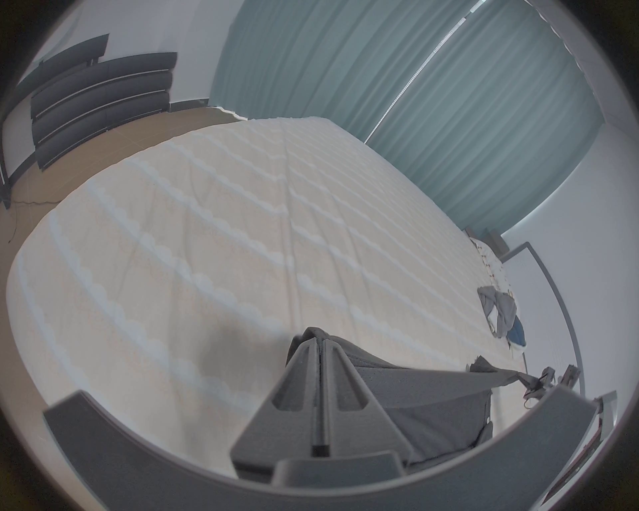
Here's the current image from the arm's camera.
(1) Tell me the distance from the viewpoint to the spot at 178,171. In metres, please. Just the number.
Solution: 0.205
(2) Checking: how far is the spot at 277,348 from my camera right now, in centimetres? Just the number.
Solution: 15.6
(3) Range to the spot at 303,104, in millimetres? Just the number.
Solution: 1162
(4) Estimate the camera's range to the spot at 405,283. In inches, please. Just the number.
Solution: 12.8
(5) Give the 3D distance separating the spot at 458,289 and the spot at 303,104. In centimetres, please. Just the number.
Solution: 165.5
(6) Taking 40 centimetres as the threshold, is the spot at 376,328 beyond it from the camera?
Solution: No
